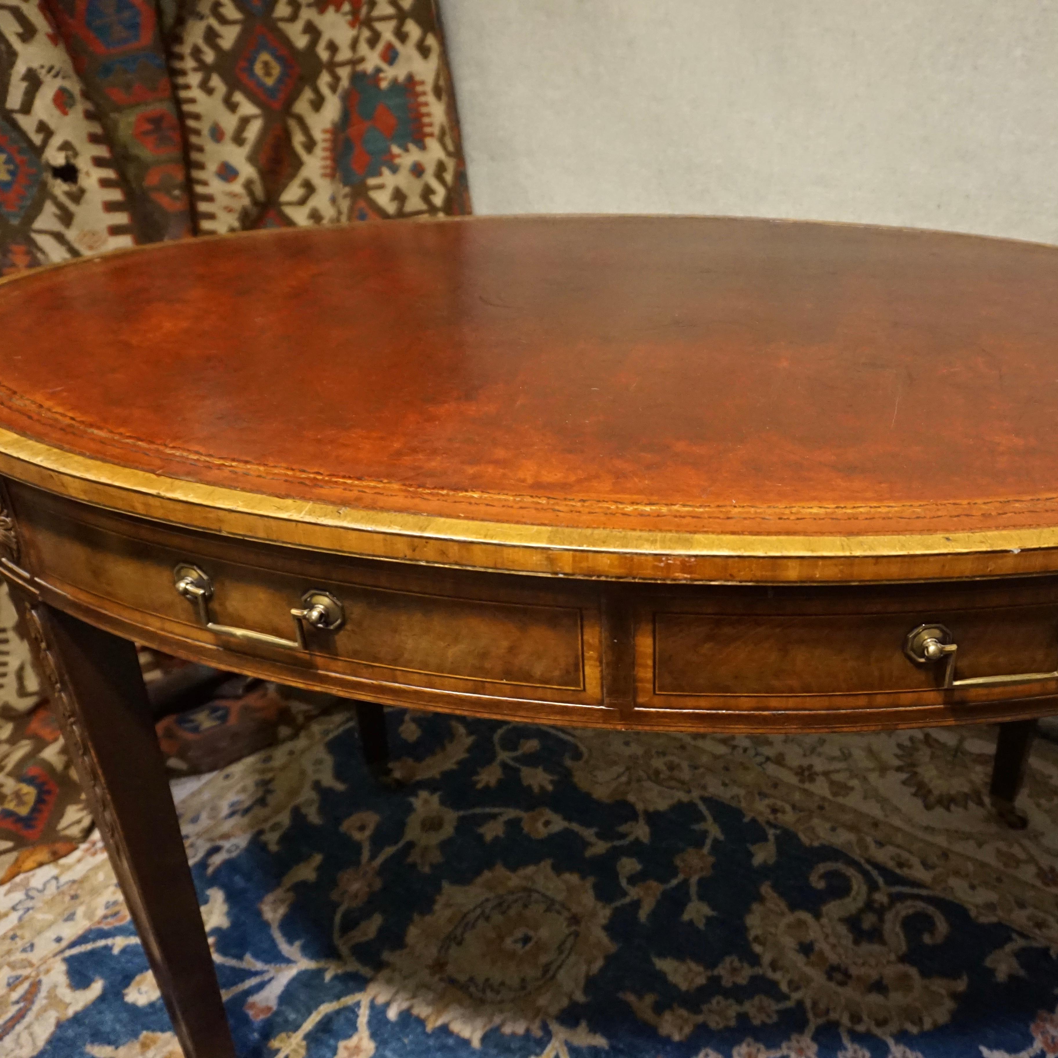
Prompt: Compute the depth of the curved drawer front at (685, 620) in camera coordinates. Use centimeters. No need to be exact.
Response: 71 cm

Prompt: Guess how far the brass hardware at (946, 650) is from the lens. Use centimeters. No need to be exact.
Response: 71 cm

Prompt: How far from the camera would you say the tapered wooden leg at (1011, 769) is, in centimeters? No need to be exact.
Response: 155 cm

